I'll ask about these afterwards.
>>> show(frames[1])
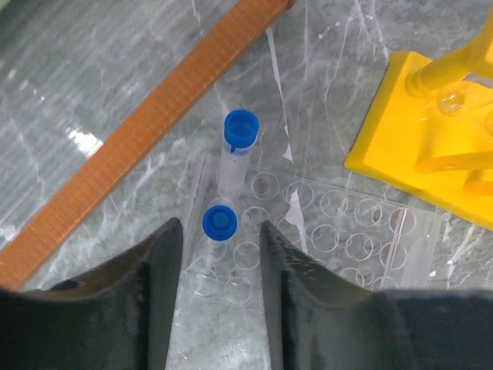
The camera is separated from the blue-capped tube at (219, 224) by 0.122 m.
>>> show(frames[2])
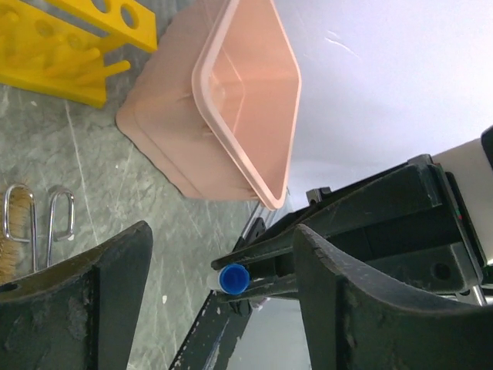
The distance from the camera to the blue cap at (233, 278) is 0.162 m.
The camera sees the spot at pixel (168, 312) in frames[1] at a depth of 0.113 m.
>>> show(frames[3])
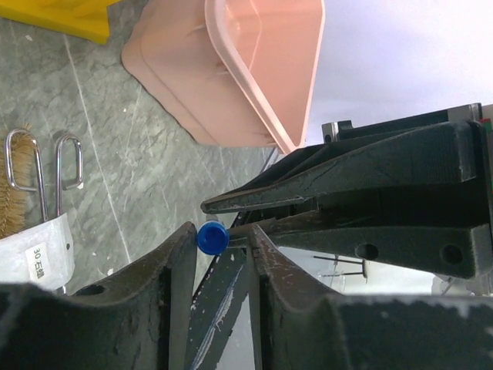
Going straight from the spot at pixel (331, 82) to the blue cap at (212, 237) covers 0.665 m.
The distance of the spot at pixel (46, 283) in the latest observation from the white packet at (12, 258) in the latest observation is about 0.038 m.
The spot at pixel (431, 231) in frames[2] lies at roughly 0.165 m from the camera.
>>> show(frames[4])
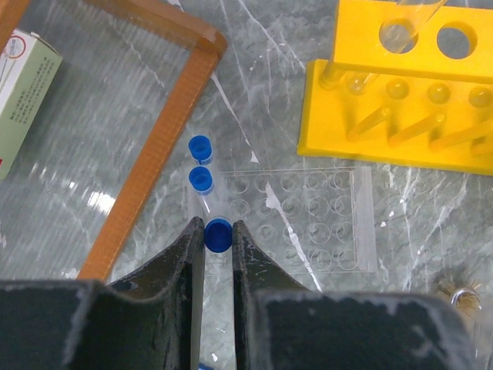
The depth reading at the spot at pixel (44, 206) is 0.276 m.
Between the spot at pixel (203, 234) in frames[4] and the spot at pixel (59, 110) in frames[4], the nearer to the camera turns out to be the spot at pixel (203, 234) in frames[4].
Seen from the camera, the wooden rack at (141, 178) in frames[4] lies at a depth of 0.253 m.
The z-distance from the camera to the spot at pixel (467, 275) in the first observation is 0.215 m.
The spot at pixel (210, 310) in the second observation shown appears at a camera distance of 0.515 m.
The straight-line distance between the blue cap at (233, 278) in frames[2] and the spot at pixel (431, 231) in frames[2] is 0.100 m.
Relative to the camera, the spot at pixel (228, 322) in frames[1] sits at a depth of 0.207 m.
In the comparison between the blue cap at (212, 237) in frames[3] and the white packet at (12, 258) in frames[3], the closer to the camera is the blue cap.
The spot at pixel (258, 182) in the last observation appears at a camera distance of 0.274 m.
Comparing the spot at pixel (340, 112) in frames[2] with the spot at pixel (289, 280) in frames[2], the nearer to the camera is the spot at pixel (289, 280) in frames[2].
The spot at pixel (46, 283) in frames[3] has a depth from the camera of 0.260 m.
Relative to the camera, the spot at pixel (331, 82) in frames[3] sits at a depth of 0.724 m.
